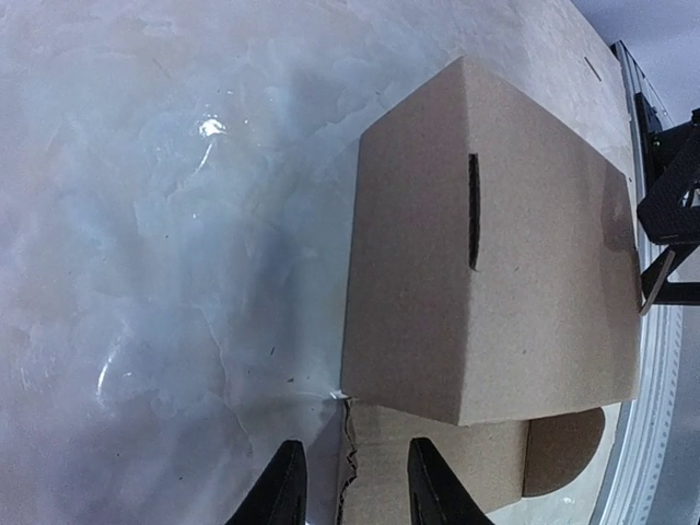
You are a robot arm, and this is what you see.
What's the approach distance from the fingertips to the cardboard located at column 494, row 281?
1.5 cm
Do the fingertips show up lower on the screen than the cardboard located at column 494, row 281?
yes
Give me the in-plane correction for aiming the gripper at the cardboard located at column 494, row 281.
3.3 cm to the right; 4.4 cm up
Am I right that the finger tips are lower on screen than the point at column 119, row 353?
yes
